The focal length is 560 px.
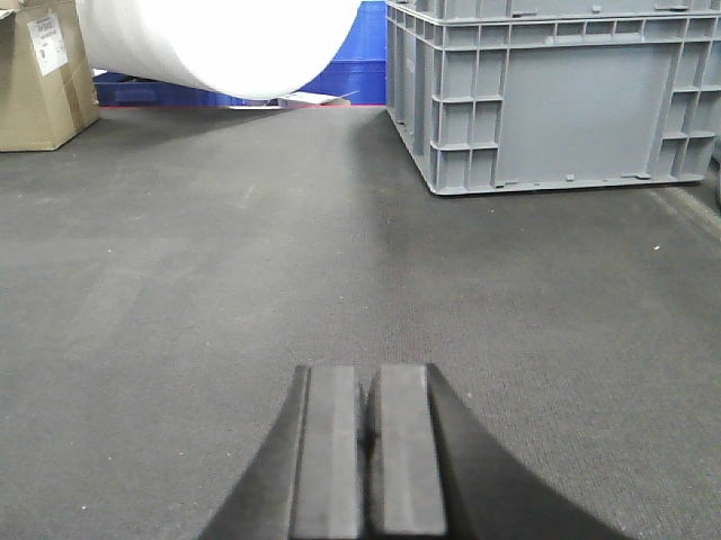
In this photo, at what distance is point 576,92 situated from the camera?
73.4 centimetres

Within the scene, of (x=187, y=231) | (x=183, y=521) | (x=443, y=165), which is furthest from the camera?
(x=443, y=165)

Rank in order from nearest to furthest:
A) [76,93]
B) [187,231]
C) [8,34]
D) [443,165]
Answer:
[187,231] < [443,165] < [8,34] < [76,93]

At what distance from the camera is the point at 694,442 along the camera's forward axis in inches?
14.87

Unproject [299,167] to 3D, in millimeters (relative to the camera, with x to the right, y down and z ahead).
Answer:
(-103, -141, 929)

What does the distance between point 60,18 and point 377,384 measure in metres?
1.220

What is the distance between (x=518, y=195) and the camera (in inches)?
31.01

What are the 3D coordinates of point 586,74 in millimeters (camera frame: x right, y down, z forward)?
(290, -228, 724)

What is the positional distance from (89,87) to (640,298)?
3.734 feet

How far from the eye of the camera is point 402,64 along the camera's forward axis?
3.488 feet

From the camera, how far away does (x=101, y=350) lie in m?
0.491

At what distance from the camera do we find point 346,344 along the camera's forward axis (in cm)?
49.1

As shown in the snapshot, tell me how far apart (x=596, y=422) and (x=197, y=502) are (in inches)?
10.84

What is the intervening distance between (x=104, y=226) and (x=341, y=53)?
1.000 m

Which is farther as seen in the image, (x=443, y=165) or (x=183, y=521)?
(x=443, y=165)

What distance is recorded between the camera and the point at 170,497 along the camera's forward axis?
35.2cm

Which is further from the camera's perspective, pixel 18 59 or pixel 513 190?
pixel 18 59

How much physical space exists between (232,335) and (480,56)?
46.5 centimetres

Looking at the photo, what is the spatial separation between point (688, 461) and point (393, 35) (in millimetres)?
974

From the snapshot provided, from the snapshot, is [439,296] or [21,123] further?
[21,123]

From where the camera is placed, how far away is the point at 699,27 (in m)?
0.700

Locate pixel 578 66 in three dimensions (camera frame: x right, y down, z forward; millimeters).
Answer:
(278, -237, 719)

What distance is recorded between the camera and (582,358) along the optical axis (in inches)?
18.26
